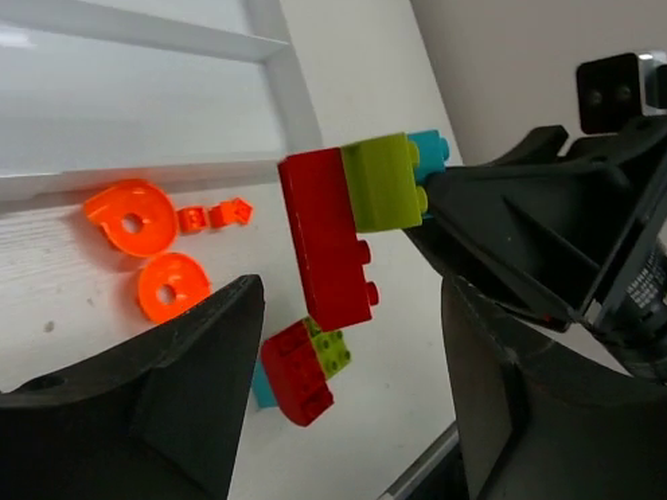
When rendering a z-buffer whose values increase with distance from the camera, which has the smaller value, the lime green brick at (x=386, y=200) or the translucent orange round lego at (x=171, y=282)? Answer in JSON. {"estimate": "the lime green brick"}
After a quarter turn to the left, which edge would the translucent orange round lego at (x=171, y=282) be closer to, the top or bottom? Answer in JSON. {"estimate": "bottom"}
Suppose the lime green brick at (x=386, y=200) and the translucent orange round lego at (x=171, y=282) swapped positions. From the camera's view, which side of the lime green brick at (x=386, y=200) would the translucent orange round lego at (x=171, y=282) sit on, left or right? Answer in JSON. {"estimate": "right"}
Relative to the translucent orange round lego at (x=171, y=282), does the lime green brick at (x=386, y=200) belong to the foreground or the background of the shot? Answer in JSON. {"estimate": "the foreground"}
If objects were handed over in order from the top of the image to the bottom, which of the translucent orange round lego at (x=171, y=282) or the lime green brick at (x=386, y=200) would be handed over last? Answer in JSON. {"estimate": "the translucent orange round lego"}
